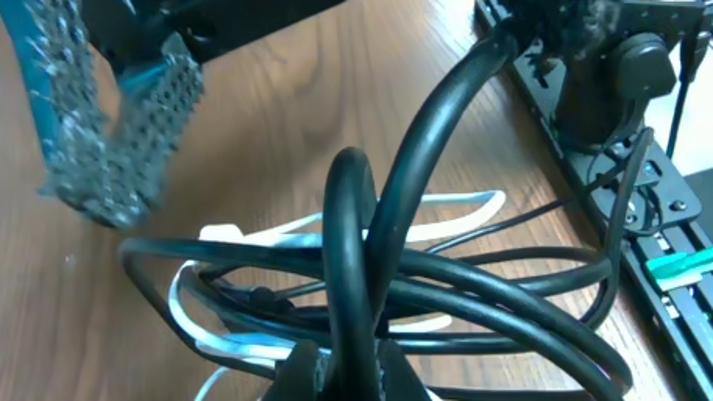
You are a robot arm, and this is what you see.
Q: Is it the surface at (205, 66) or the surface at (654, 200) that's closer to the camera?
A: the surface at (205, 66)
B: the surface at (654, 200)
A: B: the surface at (654, 200)
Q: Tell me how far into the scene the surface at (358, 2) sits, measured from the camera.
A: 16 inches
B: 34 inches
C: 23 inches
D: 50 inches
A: C: 23 inches
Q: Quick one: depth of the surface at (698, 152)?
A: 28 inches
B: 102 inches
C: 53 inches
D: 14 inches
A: C: 53 inches
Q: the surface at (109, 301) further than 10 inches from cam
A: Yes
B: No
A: A: Yes
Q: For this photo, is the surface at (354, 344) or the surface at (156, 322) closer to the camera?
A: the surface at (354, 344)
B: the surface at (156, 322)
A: A: the surface at (354, 344)
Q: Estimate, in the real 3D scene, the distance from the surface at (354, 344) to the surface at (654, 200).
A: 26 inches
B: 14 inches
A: B: 14 inches
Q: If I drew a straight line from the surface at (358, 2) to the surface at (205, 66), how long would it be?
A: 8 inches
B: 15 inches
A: A: 8 inches
